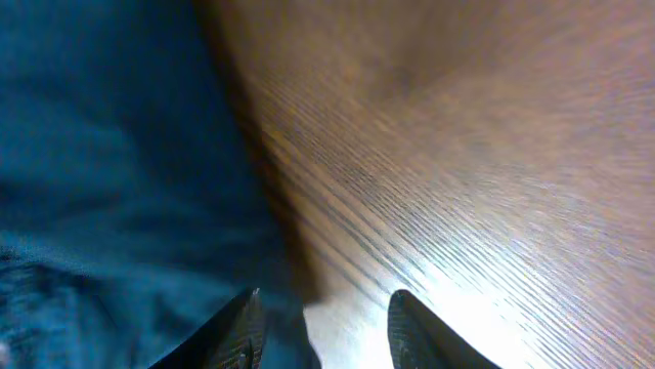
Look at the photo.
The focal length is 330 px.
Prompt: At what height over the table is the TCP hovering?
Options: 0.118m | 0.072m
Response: 0.072m

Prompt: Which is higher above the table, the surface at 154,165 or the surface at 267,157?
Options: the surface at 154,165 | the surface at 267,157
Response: the surface at 154,165

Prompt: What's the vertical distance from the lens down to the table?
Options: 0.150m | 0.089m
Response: 0.150m

